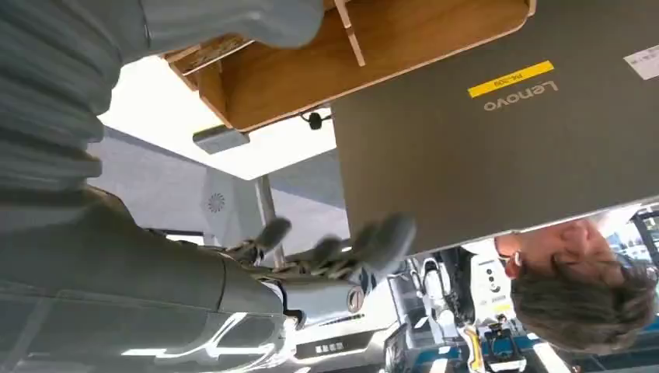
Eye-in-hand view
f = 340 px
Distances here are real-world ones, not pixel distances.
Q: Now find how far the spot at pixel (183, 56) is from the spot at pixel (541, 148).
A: Close to 272 mm.
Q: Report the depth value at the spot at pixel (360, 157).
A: That's 339 mm.
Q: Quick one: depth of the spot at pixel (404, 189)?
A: The camera is 303 mm from the spot at pixel (404, 189).
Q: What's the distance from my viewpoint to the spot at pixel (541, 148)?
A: Estimated at 271 mm.
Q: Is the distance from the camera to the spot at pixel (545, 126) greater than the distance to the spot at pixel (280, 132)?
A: no
